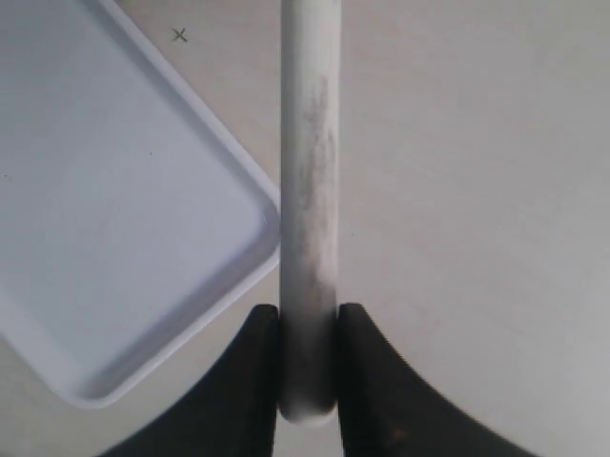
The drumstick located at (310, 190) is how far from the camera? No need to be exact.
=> 10 cm.
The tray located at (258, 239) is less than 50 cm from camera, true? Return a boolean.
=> True
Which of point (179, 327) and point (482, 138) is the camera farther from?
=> Point (179, 327).
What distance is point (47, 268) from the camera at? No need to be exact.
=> 29 cm.
